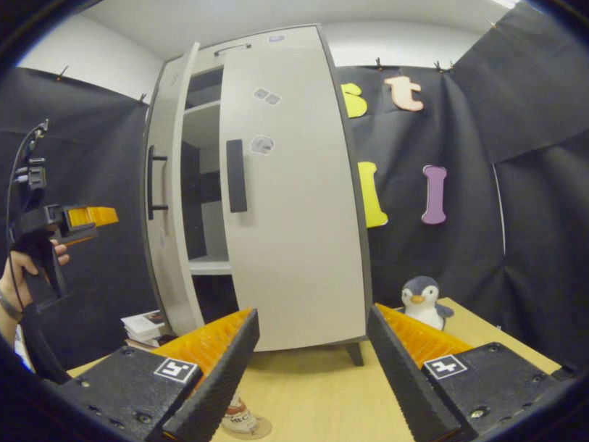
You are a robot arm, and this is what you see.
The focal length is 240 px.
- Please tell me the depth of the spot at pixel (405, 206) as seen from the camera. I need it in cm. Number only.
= 89.1
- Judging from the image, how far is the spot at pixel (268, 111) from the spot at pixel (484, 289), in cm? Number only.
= 122.2
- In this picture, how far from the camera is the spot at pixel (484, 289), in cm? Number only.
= 80.2
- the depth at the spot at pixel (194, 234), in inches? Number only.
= 28.9
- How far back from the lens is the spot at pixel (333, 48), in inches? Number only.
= 41.8
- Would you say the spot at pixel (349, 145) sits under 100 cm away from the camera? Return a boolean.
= true
